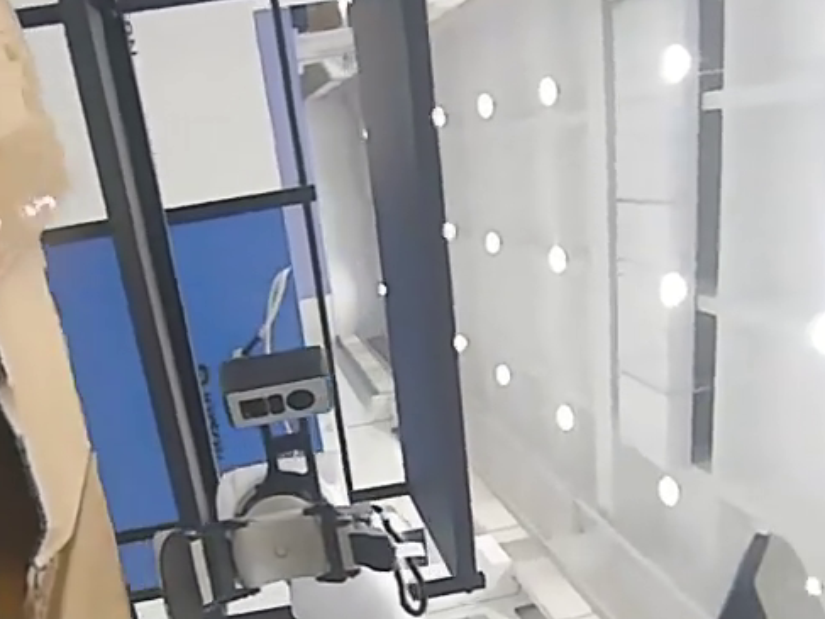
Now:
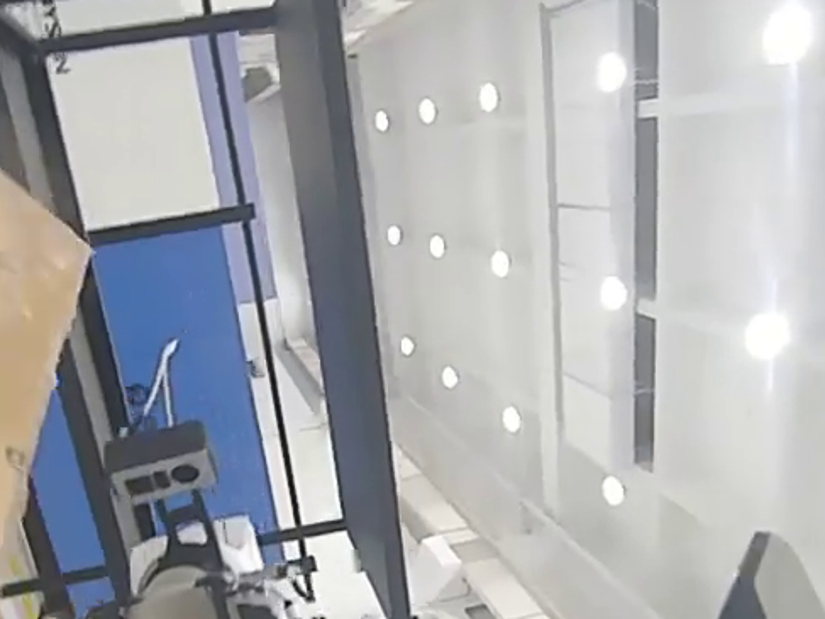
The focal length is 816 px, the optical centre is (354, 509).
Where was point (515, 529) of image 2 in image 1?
[567, 529]
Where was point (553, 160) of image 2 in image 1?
[612, 153]
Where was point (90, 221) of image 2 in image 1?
[167, 198]
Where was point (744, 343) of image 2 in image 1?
[809, 340]
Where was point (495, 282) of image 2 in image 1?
[552, 278]
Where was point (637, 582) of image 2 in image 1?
[691, 584]
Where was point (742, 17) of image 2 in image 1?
[811, 6]
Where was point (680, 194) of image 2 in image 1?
[743, 187]
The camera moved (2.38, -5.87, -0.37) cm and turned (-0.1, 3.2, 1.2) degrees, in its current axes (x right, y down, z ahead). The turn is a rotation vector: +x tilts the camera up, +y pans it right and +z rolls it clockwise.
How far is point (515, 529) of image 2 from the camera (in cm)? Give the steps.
Same point in image 1: (567, 529)
Lens distortion: small
With the camera's turn undone = (567, 529) rotated by (0.1, -3.2, -1.2) degrees = (519, 523)
Shift in y = 523 - 529 = -6 px, too small to triangulate
Depth by eye ~ 662.4 cm
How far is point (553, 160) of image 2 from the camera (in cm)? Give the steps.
Same point in image 1: (612, 153)
Lens distortion: small
With the camera's turn undone = (612, 153) rotated by (0.1, -3.2, -1.2) degrees = (556, 152)
Shift in y = 152 - 160 = -8 px, too small to triangulate
Depth by eye ~ 539.8 cm
